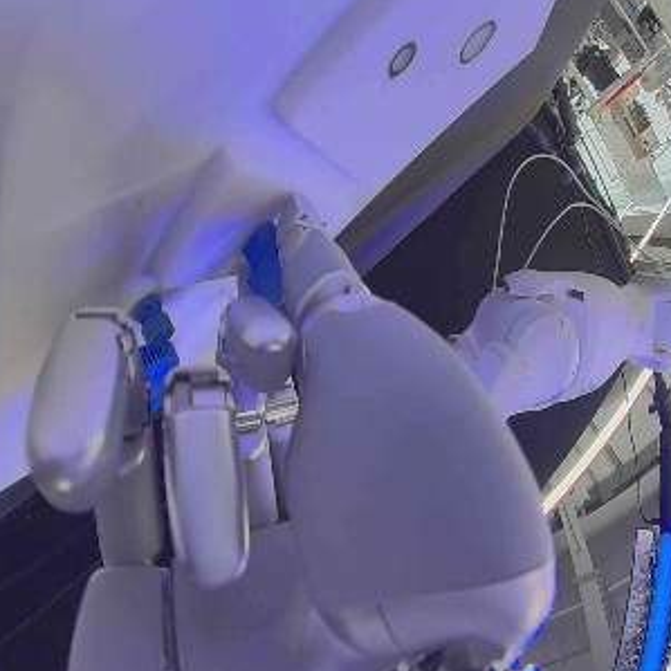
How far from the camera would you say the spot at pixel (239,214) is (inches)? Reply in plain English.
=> The estimated depth of the spot at pixel (239,214) from the camera is 4.1 in.
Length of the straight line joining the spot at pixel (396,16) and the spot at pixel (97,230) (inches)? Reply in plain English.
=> A straight line from the spot at pixel (396,16) to the spot at pixel (97,230) would be 3.9 in long.
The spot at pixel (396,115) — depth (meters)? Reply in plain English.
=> The z-distance from the camera to the spot at pixel (396,115) is 0.124 m.
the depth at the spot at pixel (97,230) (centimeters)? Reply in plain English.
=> The camera sees the spot at pixel (97,230) at a depth of 6.7 cm.
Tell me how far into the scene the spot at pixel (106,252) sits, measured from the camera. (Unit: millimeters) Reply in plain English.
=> The range from the camera to the spot at pixel (106,252) is 76 mm.
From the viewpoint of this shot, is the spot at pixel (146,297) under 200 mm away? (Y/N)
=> Y
